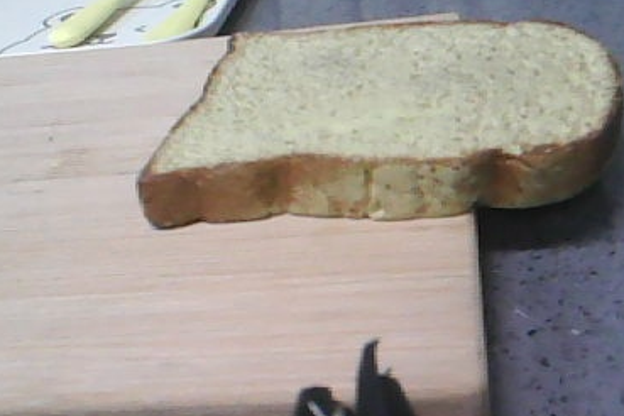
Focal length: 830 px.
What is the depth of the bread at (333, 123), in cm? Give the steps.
Actual span ≈ 14.0 cm
Opposite edges: (172, 129), (622, 113)
Span in pixels = √((622 - 172)² + (129 - 113)²) = 450 px
Depth = focal length · actual span / span in pixels = 830 · 14.0 / 450 = 25.8 cm
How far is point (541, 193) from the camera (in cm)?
23.6
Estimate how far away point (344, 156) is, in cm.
24.1
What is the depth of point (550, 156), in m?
0.230
